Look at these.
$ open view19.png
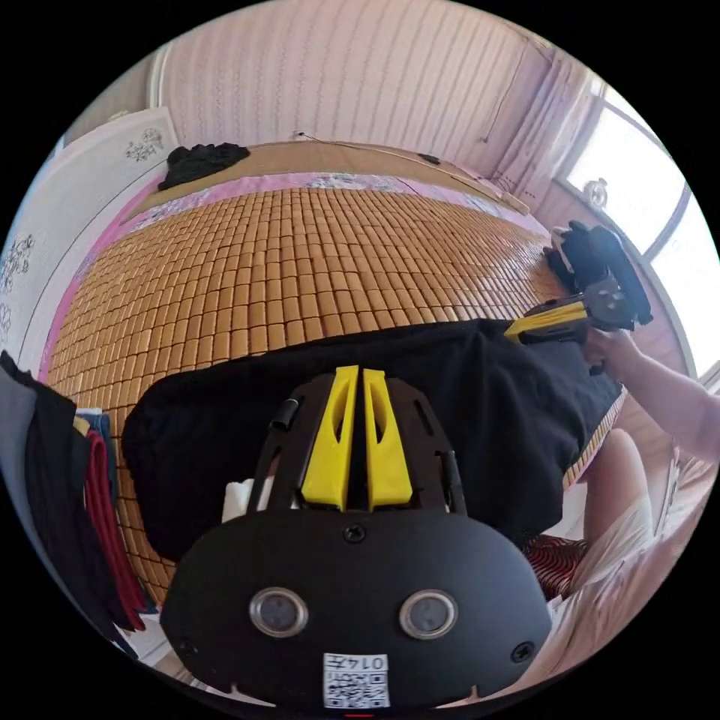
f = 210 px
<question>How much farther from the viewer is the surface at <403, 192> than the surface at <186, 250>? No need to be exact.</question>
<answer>Approximately 12 inches.</answer>
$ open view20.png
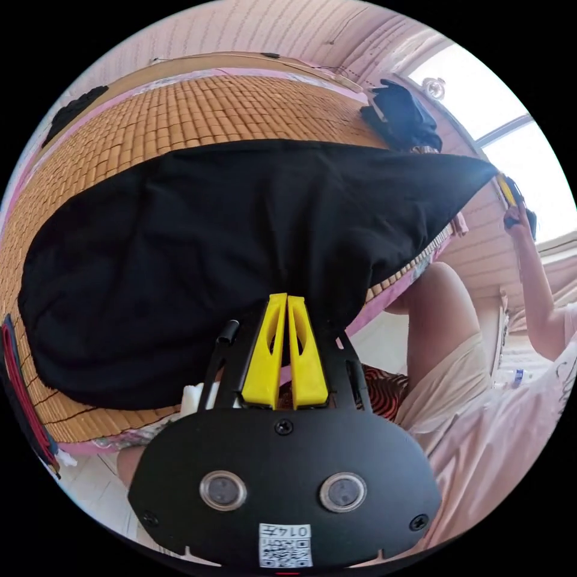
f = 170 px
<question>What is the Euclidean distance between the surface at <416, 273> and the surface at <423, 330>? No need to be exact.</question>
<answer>Approximately 6 inches.</answer>
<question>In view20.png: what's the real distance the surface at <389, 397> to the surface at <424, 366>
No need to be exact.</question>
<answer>Approximately 4 inches.</answer>
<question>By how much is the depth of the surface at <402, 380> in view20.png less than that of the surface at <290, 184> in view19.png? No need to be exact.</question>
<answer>9 inches.</answer>
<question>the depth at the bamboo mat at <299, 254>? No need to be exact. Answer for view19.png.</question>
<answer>Approximately 15 inches.</answer>
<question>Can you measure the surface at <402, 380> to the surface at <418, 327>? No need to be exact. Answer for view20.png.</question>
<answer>Approximately 6 inches.</answer>
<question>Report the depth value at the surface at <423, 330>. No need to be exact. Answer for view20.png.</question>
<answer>Approximately 15 inches.</answer>
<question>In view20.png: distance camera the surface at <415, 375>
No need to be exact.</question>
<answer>Approximately 13 inches.</answer>
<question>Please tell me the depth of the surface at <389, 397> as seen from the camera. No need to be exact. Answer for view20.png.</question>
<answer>Approximately 13 inches.</answer>
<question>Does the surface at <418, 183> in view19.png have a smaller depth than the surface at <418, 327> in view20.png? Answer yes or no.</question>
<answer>No.</answer>
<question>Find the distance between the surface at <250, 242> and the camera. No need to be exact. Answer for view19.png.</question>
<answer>Approximately 15 inches.</answer>
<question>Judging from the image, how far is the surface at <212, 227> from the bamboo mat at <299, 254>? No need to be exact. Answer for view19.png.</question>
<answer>Approximately 12 inches.</answer>
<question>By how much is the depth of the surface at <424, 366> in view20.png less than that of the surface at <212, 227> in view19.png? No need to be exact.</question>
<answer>4 inches.</answer>
